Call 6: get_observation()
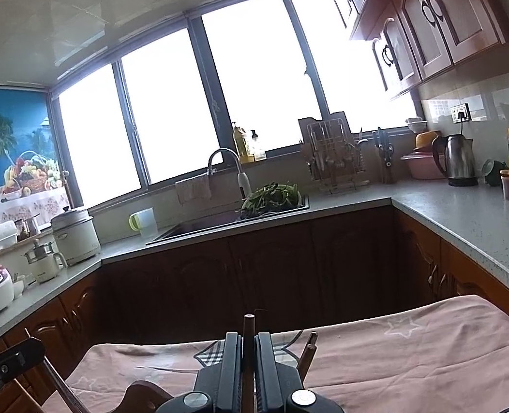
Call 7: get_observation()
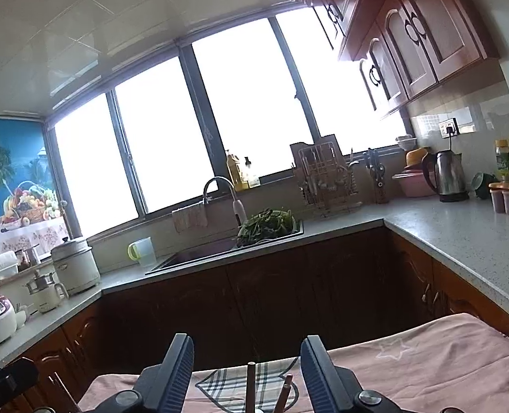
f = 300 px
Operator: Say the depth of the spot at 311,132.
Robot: 190.3 centimetres
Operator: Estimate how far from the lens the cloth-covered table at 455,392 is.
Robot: 25.8 centimetres
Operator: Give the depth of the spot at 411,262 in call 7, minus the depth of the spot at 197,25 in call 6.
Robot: -96.2 centimetres
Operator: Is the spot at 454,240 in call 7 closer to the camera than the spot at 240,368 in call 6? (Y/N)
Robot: N
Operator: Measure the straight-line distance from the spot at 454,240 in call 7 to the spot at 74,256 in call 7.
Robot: 176.3 centimetres
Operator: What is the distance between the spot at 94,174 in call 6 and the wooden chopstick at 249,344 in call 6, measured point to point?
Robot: 244.2 centimetres
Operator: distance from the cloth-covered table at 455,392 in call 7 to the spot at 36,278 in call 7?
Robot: 170.5 centimetres
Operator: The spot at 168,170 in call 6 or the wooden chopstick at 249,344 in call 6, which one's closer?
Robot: the wooden chopstick at 249,344 in call 6
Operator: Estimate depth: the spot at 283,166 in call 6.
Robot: 172.4 centimetres
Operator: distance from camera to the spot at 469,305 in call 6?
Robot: 37.4 centimetres
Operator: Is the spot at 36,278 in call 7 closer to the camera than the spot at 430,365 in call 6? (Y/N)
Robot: N
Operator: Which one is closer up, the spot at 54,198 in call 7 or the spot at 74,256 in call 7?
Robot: the spot at 74,256 in call 7
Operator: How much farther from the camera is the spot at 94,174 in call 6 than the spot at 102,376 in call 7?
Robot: 163.2 centimetres
